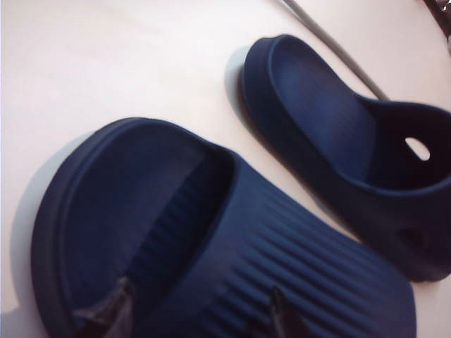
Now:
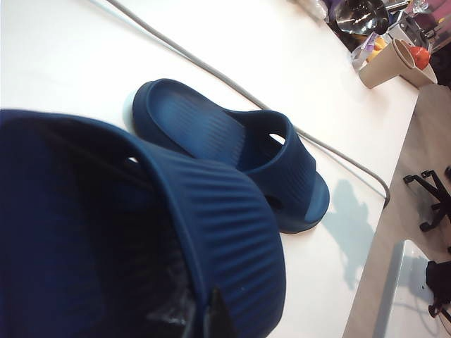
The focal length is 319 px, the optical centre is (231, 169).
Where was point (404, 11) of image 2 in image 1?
out of view
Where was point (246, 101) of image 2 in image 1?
[359, 84]
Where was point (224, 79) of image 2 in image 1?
[337, 51]
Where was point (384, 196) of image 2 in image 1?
out of view
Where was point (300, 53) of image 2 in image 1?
[406, 32]
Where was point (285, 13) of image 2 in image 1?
out of view
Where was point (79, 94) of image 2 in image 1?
[169, 42]
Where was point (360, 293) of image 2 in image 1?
out of view
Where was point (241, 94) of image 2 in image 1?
[353, 74]
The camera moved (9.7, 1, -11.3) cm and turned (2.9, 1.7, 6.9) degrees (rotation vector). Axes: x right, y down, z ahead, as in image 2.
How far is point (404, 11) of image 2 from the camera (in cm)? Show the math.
Same point in image 1: out of view, so can't triangulate
Depth: about 98.2 cm
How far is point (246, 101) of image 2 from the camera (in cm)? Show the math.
Same point in image 1: (359, 84)
Lens distortion: small
Corrected for the turn = (359, 84) rotated by (-2.9, -1.7, -6.9) degrees = (337, 88)
Parallax in x = 337 - 246 = 91 px
Pixels from centre = 337 - 231 = 106 px
Depth = (focal length * move right - pixels from centre * move ahead) / parallax = (319 * 9.7 - 106 * (-11.3)) / 91 = (3094.3 - (-1197.8)) / 91 = 4292.1 / 91 = 47.2 cm
